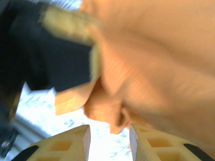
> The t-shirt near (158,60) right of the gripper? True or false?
true
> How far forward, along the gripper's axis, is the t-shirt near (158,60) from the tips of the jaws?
Counting only the direction the gripper points, the t-shirt near (158,60) is ahead of the jaw tips by 15.8 centimeters.
